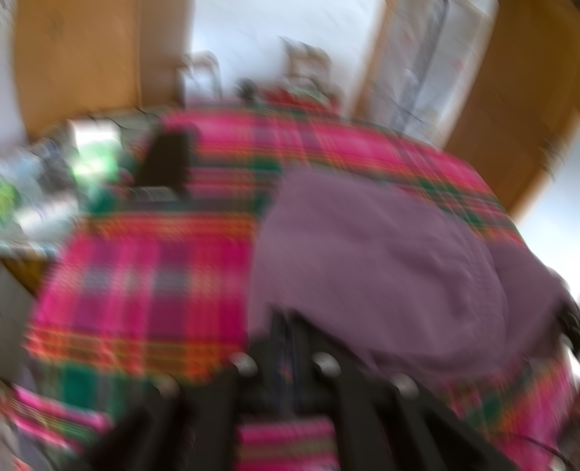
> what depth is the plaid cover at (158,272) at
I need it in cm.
20.3
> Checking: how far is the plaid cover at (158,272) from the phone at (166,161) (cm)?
16.4
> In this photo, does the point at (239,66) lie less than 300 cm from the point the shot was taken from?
Yes.
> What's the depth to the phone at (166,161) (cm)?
29.2
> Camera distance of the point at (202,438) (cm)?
4.3
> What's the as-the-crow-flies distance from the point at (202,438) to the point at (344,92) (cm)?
152.7
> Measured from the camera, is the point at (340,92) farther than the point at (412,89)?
No.
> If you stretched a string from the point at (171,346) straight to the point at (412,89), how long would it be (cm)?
196.1
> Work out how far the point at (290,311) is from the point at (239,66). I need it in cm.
145.1
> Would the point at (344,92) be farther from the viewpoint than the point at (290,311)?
Yes.
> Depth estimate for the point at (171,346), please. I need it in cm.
16.4
